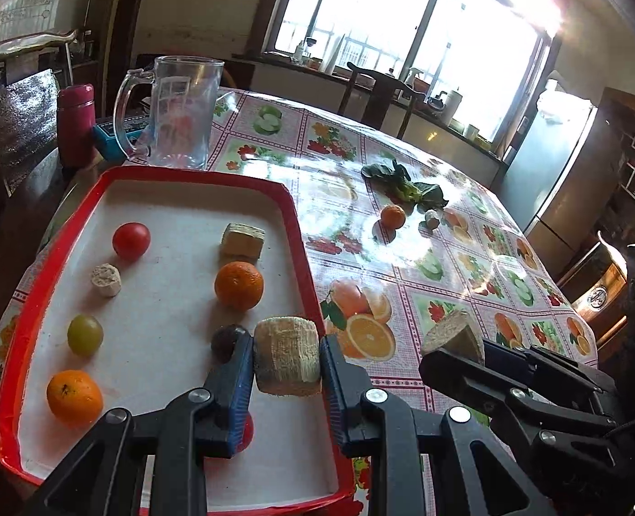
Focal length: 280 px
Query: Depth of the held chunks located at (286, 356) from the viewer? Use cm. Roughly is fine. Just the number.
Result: 10
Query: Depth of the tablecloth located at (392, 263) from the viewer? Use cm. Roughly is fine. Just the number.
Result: 32
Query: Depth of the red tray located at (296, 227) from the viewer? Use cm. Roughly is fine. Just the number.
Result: 26
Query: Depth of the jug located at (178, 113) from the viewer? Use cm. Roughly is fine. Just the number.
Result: 25
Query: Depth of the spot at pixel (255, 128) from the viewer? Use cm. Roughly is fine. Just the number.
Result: 43
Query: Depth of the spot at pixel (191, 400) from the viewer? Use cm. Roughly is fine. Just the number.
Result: 7
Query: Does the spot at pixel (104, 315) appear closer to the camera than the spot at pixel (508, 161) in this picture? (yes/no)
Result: Yes.
